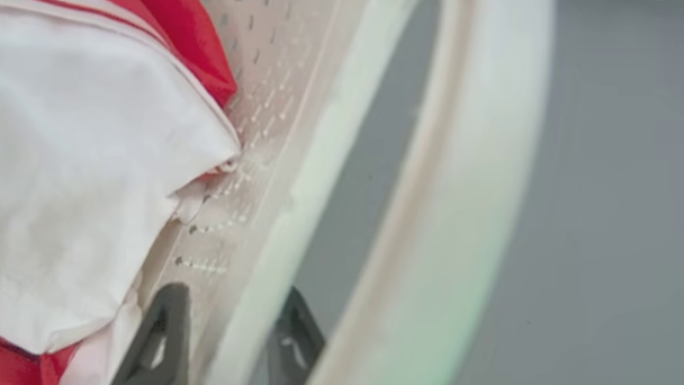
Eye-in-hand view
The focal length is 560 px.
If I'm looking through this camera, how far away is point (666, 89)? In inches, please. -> 12.3 in
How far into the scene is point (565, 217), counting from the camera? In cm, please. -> 28.7 cm
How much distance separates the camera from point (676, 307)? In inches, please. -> 11.6 in
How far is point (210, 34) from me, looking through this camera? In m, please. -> 0.212 m
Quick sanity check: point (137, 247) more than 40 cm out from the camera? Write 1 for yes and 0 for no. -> 0
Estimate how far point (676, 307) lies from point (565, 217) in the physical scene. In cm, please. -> 7.0 cm
